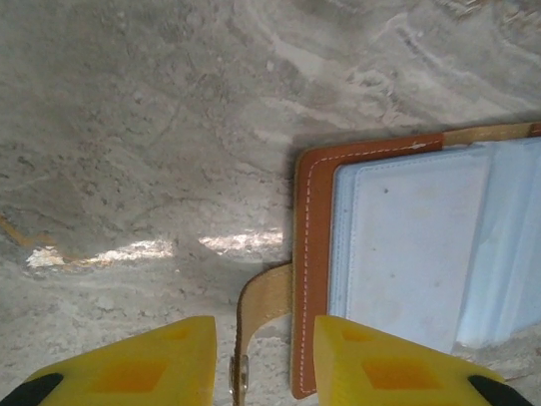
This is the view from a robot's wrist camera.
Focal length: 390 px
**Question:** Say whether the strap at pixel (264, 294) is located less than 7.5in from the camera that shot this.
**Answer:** Yes.

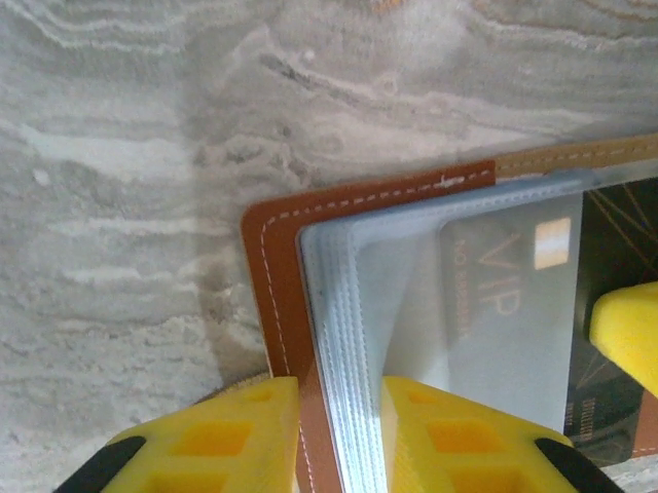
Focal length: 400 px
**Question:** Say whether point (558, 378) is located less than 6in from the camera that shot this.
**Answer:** Yes.

